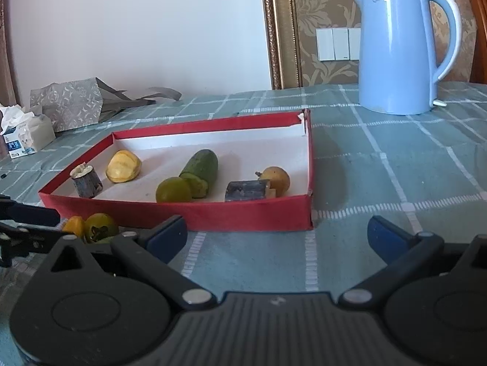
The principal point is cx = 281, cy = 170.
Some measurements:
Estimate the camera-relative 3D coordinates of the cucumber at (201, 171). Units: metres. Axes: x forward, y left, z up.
[0.258, 0.073, -0.019]
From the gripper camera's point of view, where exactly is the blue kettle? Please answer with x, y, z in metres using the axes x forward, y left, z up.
[0.416, -0.209, 0.131]
